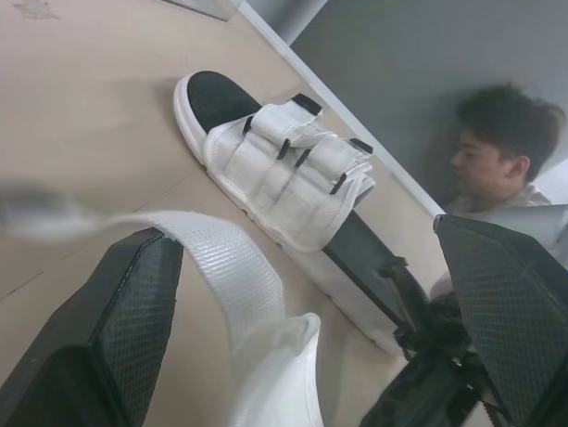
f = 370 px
From the camera's viewpoint, the closer of the person at (504, 133) and the strap at (234, 270) is the strap.
Looking through the camera, the spot at (176, 258) is about 9 centimetres away.
Measured in 3D, the distance from the spot at (234, 175) to the strap at (234, 270) is 17 centimetres.
